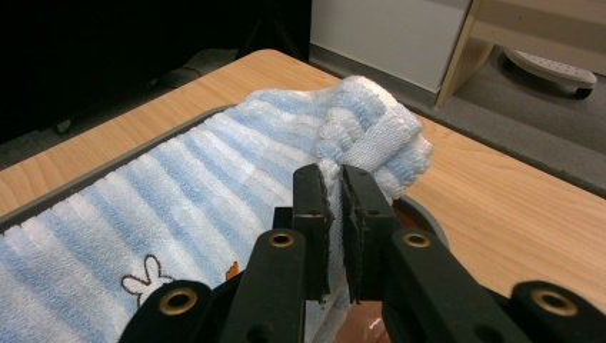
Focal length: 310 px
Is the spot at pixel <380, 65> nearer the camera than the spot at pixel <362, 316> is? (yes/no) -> No
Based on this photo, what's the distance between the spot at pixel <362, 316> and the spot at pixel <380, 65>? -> About 1379 millimeters
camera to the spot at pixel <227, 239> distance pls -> About 142 millimeters
